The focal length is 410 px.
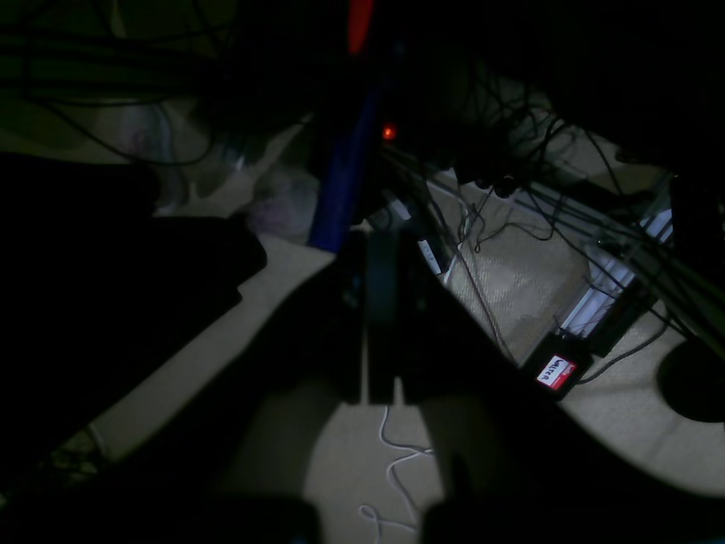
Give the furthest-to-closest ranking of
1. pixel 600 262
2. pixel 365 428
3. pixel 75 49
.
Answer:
pixel 365 428 → pixel 600 262 → pixel 75 49

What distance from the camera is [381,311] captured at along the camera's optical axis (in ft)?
0.31

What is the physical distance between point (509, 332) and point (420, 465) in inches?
21.97

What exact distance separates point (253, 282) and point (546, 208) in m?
0.81

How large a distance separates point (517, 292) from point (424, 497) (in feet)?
2.54

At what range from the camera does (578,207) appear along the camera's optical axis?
80.0 cm

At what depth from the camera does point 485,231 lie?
928 mm

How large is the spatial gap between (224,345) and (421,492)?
790 millimetres

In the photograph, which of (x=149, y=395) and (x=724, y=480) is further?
(x=149, y=395)

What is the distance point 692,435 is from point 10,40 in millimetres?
1462

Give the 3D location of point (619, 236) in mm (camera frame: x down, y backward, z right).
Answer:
(-70, -785, 504)

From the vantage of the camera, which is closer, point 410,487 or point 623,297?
point 623,297

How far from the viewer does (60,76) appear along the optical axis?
1.433 ft

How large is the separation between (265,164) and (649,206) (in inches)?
32.24

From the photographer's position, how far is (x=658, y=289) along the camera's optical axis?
641 mm

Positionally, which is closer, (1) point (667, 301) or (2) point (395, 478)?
(1) point (667, 301)

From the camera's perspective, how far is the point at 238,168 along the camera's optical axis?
98.4cm

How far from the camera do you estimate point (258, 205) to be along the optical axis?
1004 millimetres

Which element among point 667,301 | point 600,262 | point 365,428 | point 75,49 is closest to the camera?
point 75,49

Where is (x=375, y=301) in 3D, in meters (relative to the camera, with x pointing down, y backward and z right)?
(0.007, -0.094, 0.003)

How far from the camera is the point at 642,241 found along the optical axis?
0.74 meters

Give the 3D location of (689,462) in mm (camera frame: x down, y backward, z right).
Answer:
(497, -1024, 850)

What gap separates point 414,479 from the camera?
1285mm
